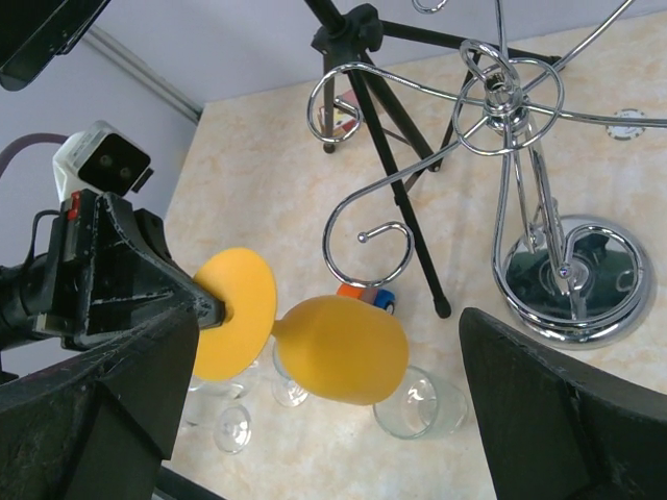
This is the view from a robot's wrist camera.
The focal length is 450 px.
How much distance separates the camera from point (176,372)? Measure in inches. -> About 5.0 inches
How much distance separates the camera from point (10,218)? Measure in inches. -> About 30.0 inches
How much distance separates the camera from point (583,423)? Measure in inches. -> About 3.0 inches
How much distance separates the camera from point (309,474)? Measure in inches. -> About 22.4 inches
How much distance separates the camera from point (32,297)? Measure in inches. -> About 11.2 inches
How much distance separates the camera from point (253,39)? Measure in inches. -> About 30.5 inches
